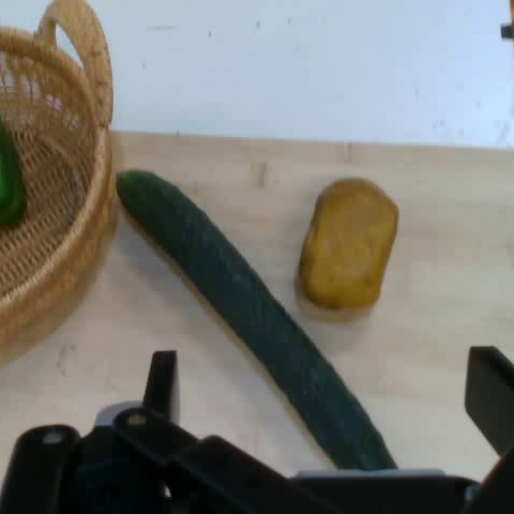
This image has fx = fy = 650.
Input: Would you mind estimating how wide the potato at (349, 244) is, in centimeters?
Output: 5.3 centimeters, roughly.
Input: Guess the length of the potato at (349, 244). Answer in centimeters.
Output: That's around 9.2 centimeters.
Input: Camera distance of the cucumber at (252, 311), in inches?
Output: Close to 16.6 inches.
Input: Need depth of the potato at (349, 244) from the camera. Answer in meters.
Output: About 0.412 meters.
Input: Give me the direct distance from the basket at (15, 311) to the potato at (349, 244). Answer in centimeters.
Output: Close to 22.2 centimeters.
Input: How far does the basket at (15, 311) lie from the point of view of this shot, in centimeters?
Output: Roughly 42.9 centimeters from the viewpoint.
